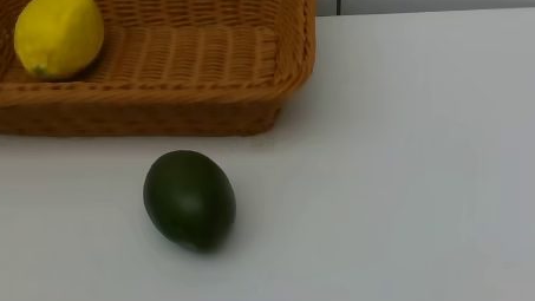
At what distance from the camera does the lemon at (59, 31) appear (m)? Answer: It's about 0.596 m away.
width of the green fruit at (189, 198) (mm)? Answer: My estimate is 67 mm.
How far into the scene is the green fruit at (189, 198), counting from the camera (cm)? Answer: It's 45.8 cm away.
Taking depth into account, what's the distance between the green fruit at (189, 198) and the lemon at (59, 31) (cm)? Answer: Estimated: 23.2 cm.
